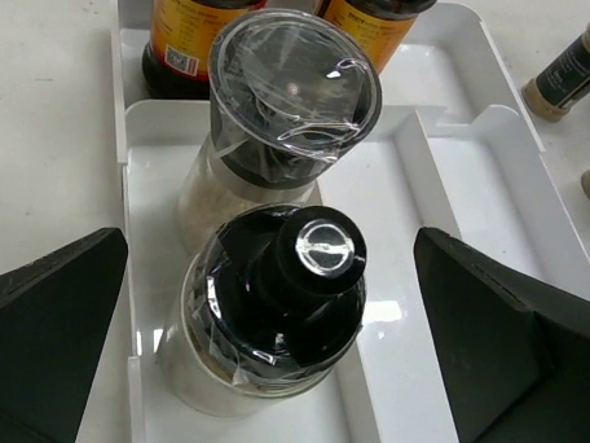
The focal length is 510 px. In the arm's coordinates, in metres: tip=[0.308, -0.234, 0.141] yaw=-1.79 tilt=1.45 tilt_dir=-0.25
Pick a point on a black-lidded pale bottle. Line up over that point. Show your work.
Black-lidded pale bottle: at (274, 312)
Going straight down, the gripper lands at: (268, 239)
Error right in the image ≈ 0.005 m
Error up in the image ≈ -0.020 m
Image right, in the arm's axes = (cos(yaw), sin(yaw)) = (cos(-1.79), sin(-1.79)) = (-0.217, -0.976)
Image up, in the arm's axes = (-sin(yaw), cos(yaw)) = (0.976, -0.217)
Move = error right × image right + error up × image up = 0.005 × (-0.217, -0.976) + (-0.020) × (0.976, -0.217) = (-0.021, -0.001) m
New position = tip + move = (0.308, -0.234) + (-0.021, -0.001) = (0.287, -0.235) m
Length of the move = √((-0.021)² + (-0.001)²) = 0.021 m
Already lined up (within 0.02 m)? 0.021 ≥ 0.02, so no
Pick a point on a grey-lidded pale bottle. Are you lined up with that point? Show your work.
Grey-lidded pale bottle: at (293, 99)
Going straight down, the gripper lands at: (268, 239)
Error right in the image ≈ 0.004 m
Error up in the image ≈ 0.045 m
Image right, in the arm's axes = (cos(yaw), sin(yaw)) = (cos(-1.79), sin(-1.79)) = (-0.217, -0.976)
Image up, in the arm's axes = (-sin(yaw), cos(yaw)) = (0.976, -0.217)
Move = error right × image right + error up × image up = 0.004 × (-0.217, -0.976) + 0.045 × (0.976, -0.217) = (0.043, -0.014) m
New position = tip + move = (0.308, -0.234) + (0.043, -0.014) = (0.351, -0.248) m
Length of the move = √(0.043² + (-0.014)²) = 0.045 m
Lined up (within 0.02 m)? 0.045 ≥ 0.02, so no
